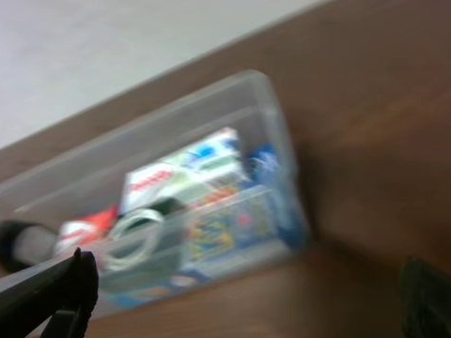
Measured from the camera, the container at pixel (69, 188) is 32.6 cm away.
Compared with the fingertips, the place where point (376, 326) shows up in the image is lower.
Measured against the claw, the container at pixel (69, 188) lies left.
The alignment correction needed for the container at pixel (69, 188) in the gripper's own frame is 19.3 cm to the left and 8.4 cm down.
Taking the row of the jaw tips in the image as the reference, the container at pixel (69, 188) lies above it.
